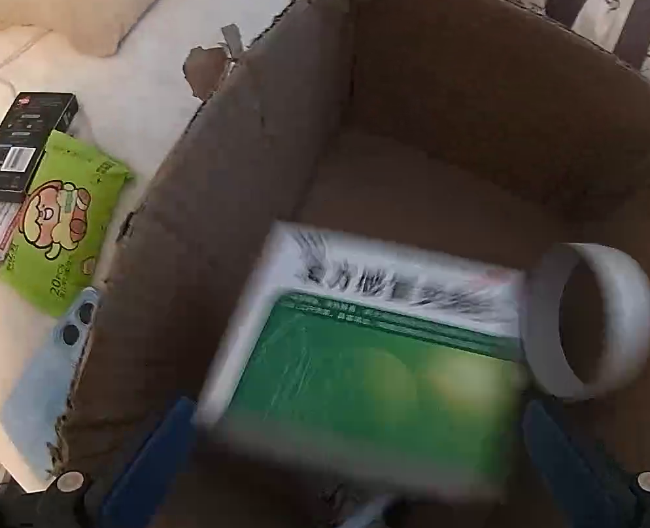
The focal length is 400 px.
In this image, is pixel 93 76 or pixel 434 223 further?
pixel 93 76

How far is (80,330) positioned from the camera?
0.282m

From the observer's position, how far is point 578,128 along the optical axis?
0.610ft

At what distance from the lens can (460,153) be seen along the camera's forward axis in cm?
25.7

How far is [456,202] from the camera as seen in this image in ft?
0.862

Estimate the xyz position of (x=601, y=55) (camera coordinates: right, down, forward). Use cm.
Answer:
(13.2, -10.5, 14.3)

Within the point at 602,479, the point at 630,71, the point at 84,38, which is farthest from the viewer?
the point at 84,38

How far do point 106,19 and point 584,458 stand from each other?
48.3 cm

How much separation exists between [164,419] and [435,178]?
234 mm

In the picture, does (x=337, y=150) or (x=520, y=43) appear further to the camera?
(x=337, y=150)

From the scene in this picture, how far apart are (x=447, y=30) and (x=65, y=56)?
42.8 cm

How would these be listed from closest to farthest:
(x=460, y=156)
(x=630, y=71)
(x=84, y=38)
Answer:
1. (x=630, y=71)
2. (x=460, y=156)
3. (x=84, y=38)

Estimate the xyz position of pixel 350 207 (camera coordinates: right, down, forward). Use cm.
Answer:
(1.6, -3.8, 26.5)

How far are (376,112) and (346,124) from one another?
0.028 m

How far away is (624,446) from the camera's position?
0.454ft

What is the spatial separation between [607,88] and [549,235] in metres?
0.126

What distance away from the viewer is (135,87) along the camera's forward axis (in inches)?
13.28

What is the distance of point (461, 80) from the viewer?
205 mm

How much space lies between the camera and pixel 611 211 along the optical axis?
0.217m

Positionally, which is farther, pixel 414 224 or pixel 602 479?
pixel 414 224

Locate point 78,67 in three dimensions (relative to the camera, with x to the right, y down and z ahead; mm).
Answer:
(-287, -224, 354)

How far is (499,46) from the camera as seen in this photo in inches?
6.80

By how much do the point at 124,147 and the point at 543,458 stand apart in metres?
0.373
